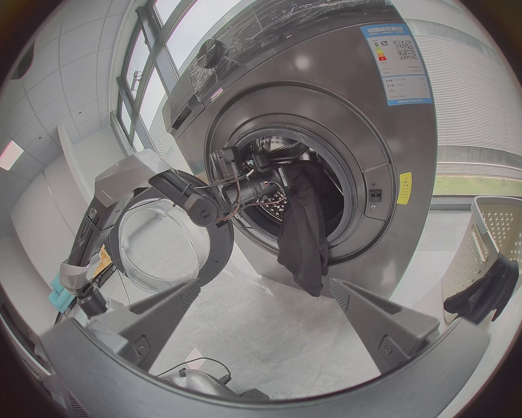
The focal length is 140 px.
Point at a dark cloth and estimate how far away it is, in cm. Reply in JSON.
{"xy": [303, 246], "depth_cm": 32.5}
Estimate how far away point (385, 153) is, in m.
0.151
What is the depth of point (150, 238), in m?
0.353
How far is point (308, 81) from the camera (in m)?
0.147
